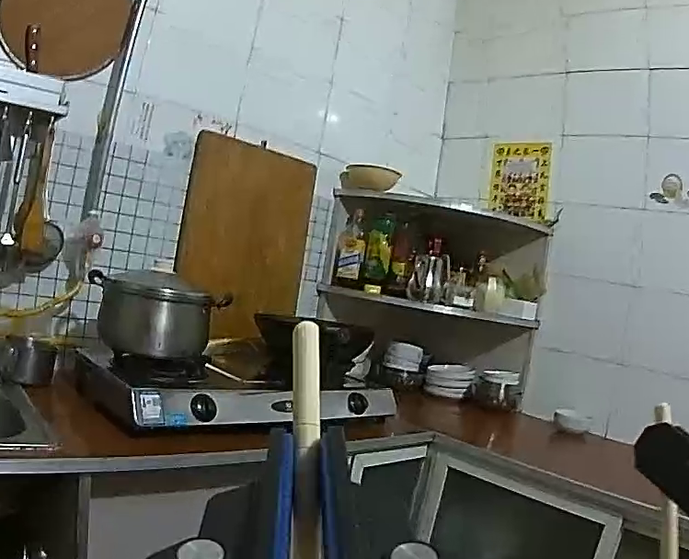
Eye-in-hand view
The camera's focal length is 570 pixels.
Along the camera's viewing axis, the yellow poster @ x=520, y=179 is 1.99 meters out.
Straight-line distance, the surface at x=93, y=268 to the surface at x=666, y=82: 1.85 meters.
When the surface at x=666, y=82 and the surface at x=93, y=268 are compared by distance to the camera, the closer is the surface at x=93, y=268.
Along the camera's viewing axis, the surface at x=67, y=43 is 1.20 meters out.
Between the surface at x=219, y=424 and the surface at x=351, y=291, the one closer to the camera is the surface at x=219, y=424.
